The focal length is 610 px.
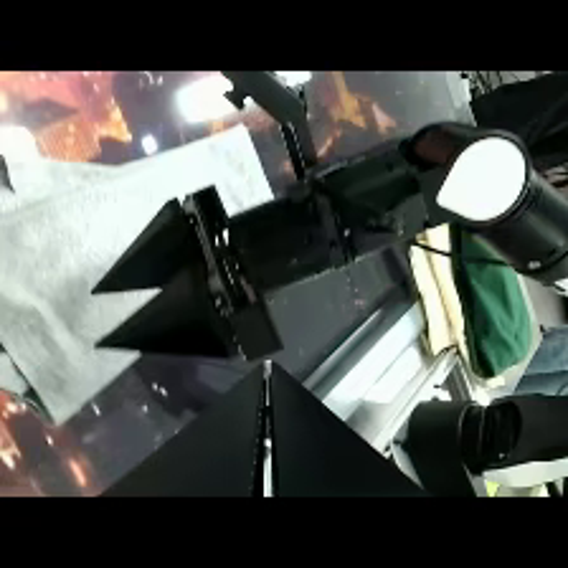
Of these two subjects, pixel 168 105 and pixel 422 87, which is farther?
pixel 422 87

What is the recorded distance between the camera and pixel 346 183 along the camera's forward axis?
0.36 metres

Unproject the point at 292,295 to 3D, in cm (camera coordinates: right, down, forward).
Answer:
(3.2, 0.2, 68.9)

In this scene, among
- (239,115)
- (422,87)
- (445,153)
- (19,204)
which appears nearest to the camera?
(445,153)

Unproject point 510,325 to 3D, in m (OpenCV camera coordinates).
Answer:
(0.374, 0.049, 0.925)

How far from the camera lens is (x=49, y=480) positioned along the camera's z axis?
45.5cm

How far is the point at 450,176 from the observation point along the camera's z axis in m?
0.34

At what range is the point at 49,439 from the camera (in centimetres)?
45.9

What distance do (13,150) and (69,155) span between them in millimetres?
49

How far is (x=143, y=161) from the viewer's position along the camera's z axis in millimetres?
558

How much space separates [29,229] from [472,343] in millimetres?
670

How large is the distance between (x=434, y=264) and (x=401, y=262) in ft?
0.16

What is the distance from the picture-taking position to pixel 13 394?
44.4 centimetres

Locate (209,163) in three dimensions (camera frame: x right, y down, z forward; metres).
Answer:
(-0.056, -0.132, 0.616)

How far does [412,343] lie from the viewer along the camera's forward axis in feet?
2.81

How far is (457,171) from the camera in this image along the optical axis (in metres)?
0.34

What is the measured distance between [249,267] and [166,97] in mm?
284

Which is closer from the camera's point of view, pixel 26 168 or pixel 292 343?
pixel 26 168

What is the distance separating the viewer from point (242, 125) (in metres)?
0.66

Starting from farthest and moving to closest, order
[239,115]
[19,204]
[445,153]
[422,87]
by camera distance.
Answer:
1. [422,87]
2. [239,115]
3. [19,204]
4. [445,153]

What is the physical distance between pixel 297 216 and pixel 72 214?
22.2 centimetres

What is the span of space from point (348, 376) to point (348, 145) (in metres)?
0.30

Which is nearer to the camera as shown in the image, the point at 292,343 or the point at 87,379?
the point at 87,379
